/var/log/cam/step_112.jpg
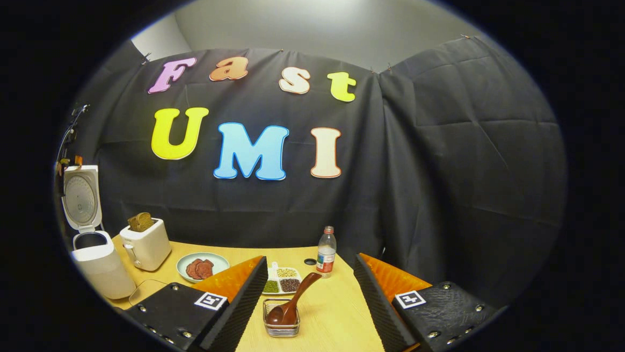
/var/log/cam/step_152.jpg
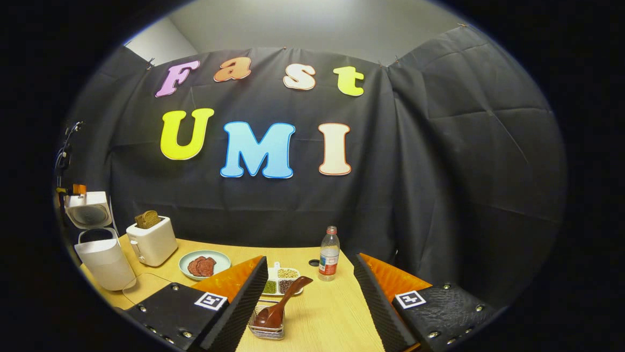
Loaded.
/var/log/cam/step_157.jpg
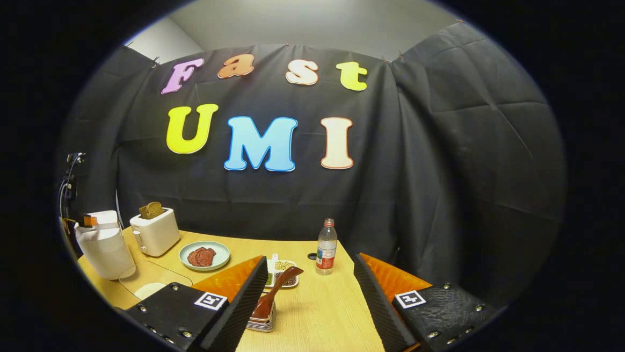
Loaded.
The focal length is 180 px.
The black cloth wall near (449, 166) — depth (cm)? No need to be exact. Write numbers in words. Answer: fifty-two centimetres
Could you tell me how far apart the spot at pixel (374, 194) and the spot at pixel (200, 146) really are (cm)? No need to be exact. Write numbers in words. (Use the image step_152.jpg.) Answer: ninety centimetres
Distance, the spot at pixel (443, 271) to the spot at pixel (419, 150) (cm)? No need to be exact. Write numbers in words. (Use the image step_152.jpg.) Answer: sixty-two centimetres
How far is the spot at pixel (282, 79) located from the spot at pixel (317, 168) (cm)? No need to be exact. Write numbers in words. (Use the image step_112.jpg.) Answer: sixty-one centimetres
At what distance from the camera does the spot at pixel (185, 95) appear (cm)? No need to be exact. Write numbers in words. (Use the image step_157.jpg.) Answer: sixty-eight centimetres
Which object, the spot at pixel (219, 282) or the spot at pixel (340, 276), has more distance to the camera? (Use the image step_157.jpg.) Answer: the spot at pixel (340, 276)
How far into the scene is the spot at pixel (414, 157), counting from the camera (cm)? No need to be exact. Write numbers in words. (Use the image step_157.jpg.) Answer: sixty-seven centimetres
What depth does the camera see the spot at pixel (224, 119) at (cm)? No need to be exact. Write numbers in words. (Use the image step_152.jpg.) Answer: seventy-three centimetres
